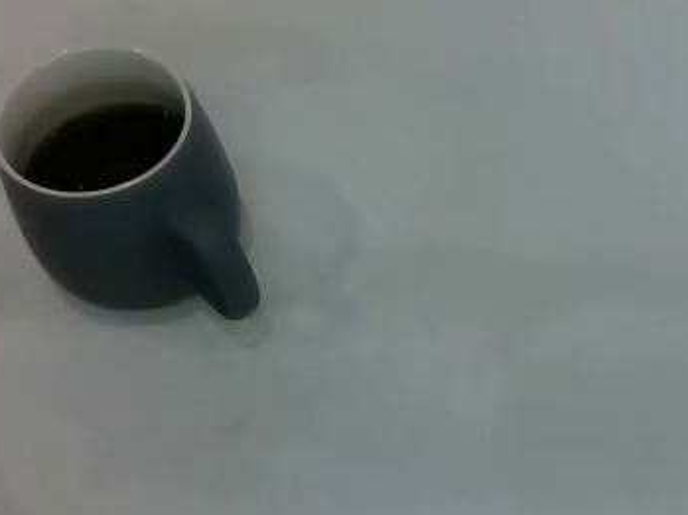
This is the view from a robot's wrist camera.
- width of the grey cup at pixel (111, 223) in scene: 0.094 m
